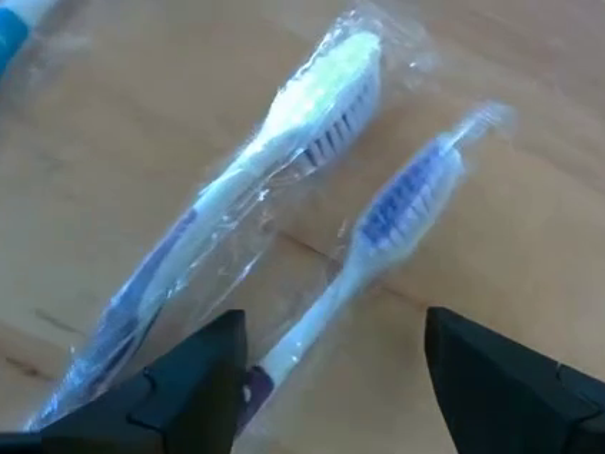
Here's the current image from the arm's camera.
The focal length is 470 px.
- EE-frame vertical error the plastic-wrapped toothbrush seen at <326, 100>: 5.1 cm up
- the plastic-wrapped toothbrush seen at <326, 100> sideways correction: 0.5 cm left
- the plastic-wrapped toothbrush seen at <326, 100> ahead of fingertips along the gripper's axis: 1.3 cm
